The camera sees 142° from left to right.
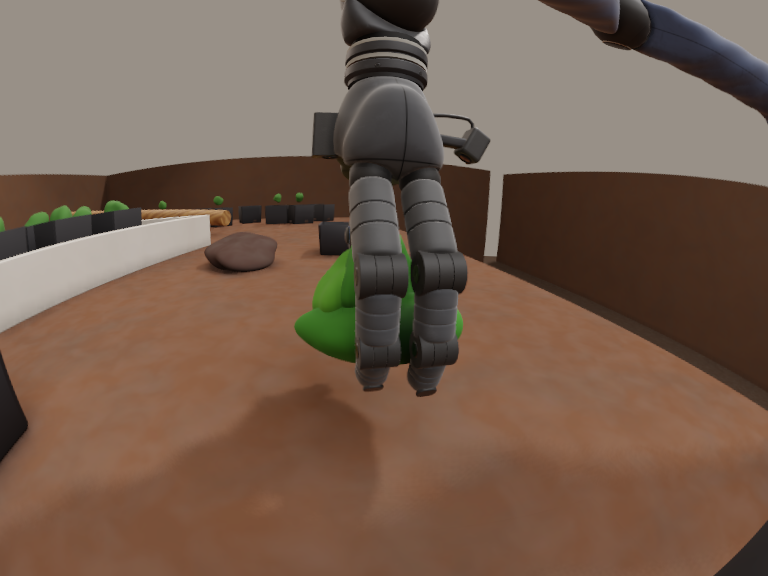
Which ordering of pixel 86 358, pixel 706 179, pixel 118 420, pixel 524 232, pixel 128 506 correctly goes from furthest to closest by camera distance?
pixel 524 232 → pixel 706 179 → pixel 86 358 → pixel 118 420 → pixel 128 506

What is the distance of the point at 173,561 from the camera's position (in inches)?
3.78

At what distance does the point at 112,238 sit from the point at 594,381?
106.6cm

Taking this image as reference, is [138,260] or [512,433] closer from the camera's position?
[512,433]

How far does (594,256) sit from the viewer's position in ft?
10.42

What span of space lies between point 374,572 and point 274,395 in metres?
0.19

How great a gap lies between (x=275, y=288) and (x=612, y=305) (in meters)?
3.70

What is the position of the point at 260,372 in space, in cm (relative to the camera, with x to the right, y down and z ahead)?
(-13.5, 9.3, 31.2)

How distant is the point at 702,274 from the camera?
174.6 cm

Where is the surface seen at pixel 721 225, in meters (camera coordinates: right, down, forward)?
(2.964, -0.549, 1.493)

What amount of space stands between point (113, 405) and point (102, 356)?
13.2 cm

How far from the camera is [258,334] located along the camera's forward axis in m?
0.40

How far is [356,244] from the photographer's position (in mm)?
151

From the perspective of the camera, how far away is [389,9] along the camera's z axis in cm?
15.1

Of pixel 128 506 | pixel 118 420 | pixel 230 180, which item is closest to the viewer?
pixel 128 506

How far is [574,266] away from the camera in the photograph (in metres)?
3.53

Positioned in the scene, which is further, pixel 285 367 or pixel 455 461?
pixel 285 367

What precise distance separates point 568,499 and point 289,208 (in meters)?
2.28

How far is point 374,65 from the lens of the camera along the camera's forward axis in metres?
0.16

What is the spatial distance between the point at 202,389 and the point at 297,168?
14.293 ft

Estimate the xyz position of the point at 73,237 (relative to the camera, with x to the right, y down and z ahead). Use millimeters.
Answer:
(-904, -147, 565)

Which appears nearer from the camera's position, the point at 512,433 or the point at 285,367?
the point at 512,433

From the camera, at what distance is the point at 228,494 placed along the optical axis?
157mm
